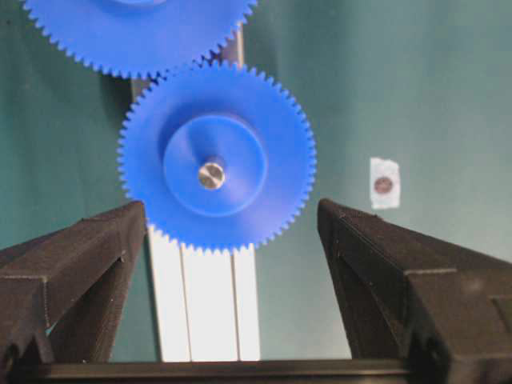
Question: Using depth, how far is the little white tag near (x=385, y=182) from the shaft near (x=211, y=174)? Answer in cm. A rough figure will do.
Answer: ~13 cm.

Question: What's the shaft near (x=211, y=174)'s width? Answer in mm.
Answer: ~13 mm.

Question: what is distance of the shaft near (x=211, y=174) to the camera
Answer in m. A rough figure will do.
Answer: ~0.23 m.

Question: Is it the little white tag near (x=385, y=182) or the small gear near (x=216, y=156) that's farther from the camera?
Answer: The little white tag.

